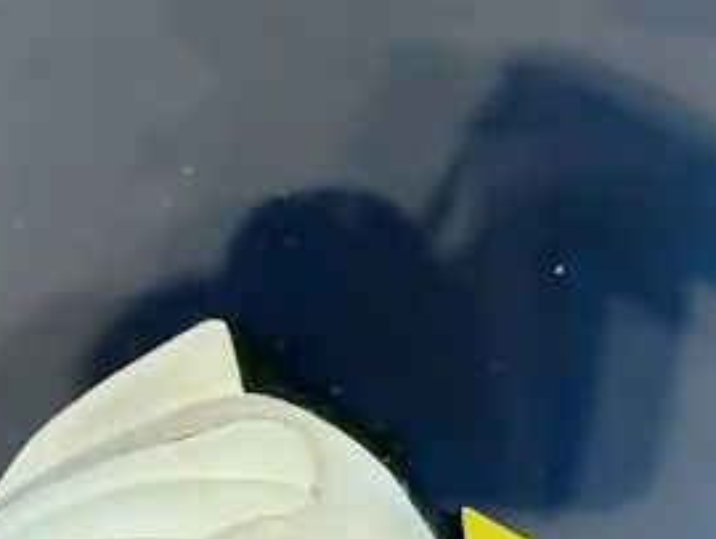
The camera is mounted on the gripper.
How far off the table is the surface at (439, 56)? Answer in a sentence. Measured up from the table, the surface at (439, 56) is at 0.0 cm.
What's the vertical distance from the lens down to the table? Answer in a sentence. The lens's height over the table is 18.6 cm.
